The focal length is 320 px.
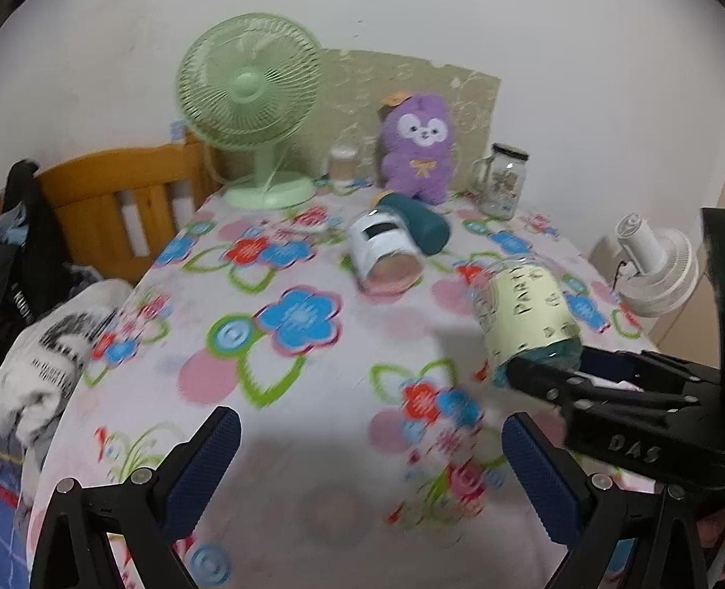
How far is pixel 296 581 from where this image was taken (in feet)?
0.397

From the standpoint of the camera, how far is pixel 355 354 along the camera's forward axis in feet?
0.877

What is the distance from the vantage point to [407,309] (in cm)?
32.0

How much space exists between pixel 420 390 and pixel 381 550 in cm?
13.0

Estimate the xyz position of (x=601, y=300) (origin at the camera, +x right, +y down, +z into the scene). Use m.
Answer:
(0.360, 0.001, 0.378)

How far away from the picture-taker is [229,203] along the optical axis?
1.651ft

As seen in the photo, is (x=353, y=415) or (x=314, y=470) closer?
(x=314, y=470)

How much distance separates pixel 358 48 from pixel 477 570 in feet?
2.404

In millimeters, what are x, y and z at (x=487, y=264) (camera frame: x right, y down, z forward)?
(171, -43, 410)

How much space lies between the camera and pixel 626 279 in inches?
24.73

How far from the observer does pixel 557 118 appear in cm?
54.3

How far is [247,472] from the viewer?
0.175 metres

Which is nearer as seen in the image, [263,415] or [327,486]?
[327,486]

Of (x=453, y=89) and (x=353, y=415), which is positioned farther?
(x=453, y=89)

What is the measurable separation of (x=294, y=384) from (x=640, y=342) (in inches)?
17.73

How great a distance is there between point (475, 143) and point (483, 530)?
676mm

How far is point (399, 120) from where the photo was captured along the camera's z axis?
512mm

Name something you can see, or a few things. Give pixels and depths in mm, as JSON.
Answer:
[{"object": "teal cup", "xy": [420, 221], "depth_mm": 389}, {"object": "counter", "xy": [284, 372], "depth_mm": 246}, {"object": "green fan", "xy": [259, 110], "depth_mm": 366}, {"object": "white cup", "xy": [384, 249], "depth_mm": 297}]
